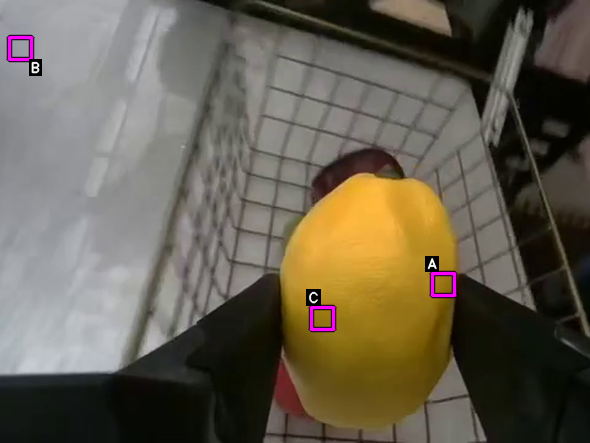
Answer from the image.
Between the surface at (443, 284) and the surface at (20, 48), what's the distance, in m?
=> 0.410
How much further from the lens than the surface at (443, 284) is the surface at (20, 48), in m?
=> 0.268
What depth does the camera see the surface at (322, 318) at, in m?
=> 0.088
